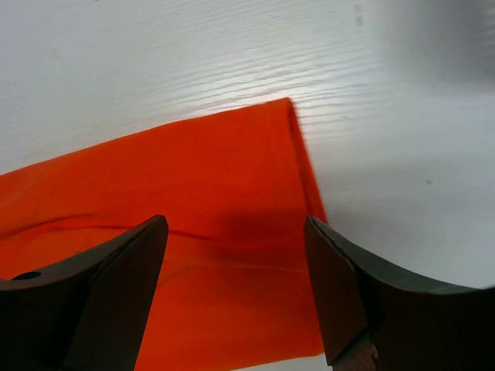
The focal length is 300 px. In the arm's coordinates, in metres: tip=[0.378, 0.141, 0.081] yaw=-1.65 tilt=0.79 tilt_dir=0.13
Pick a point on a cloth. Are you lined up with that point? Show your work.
Cloth: pixel (227, 175)
Going straight down, the gripper lands at: (257, 203)
Gap right in the image ≈ -0.022 m
Gap up in the image ≈ 0.018 m
Image right, in the arm's axes = (cos(yaw), sin(yaw)) = (cos(-1.65), sin(-1.65)) = (-0.079, -0.997)
Image up, in the arm's axes = (-sin(yaw), cos(yaw)) = (0.997, -0.079)
Move = gap right × image right + gap up × image up = -0.022 × (-0.079, -0.997) + 0.018 × (0.997, -0.079) = (0.020, 0.021) m
Target = tip + move = (0.378, 0.141) + (0.020, 0.021) = (0.398, 0.162) m
Distance to move = √(0.020² + 0.021²) = 0.029 m
Lined up (within 0.02 m)? 0.029 ≥ 0.02, so no
